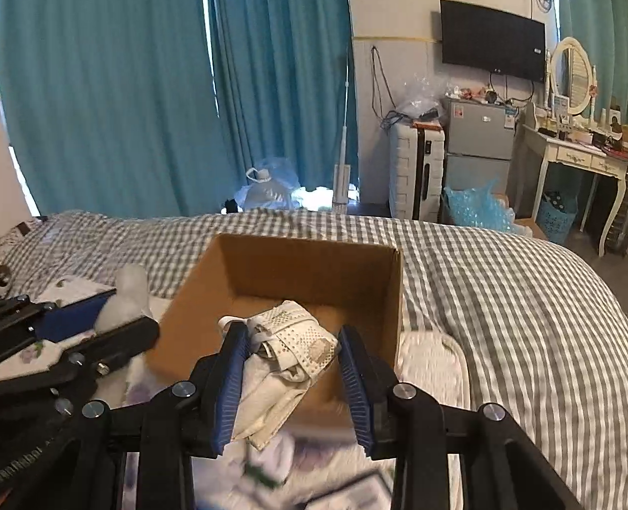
1. closer to camera: the spot at <444, 280> or the spot at <112, 220>?
The spot at <444, 280>.
2. Estimate how far from the lens the spot at <506, 133> is. [centimetres]
135.3 centimetres.
3. What's the distance between the spot at <506, 133> and the spot at <365, 433>, in centimetres?
179.9 centimetres.
4. Give the depth of the spot at <167, 66> relative to the camera. [centimetres]
131.2 centimetres.
5. How far from the camera would you say the spot at <530, 154> is, in centimetres?
147.6 centimetres.
6. Which lies at a shorter distance from the camera: the spot at <365, 433> or the spot at <127, 225>?
The spot at <365, 433>.
